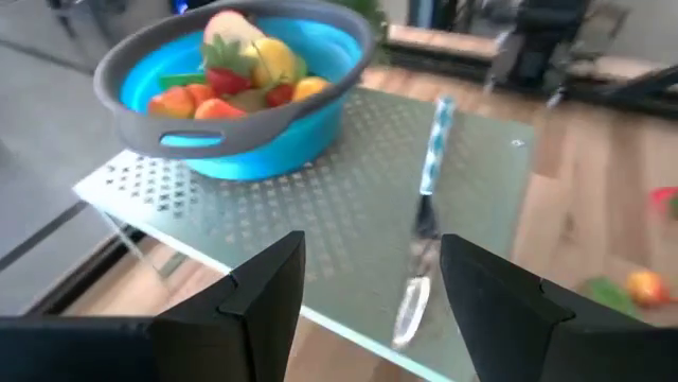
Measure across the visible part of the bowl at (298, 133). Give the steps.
Real size ≈ 16.1 cm
Opposite edges: (95, 90), (348, 90)
Size in pixels = 348 − 95 = 253 px
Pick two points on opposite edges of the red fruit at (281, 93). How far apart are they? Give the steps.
Real size ≈ 2.2 cm
Opposite edges: (265, 99), (293, 90)
Size in pixels = √((293 − 265)² + (99 − 90)²) = 29 px
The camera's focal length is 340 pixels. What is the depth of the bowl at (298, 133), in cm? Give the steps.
Depth = focal length × real size / size in pixels = 340 × 16.1 / 253 = 21.6 cm
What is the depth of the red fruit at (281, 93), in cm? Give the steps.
Depth = focal length × real size / size in pixels = 340 × 2.2 / 29 = 25.8 cm
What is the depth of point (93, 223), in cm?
158.8
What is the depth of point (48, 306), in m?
0.36
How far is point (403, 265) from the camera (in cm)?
20.9
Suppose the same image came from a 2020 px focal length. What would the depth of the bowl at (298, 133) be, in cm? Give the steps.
Depth = focal length × real size / size in pixels = 2020 × 16.1 / 253 = 128.5 cm
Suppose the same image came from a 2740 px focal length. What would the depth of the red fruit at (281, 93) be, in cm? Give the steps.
Depth = focal length × real size / size in pixels = 2740 × 2.2 / 29 = 207.9 cm
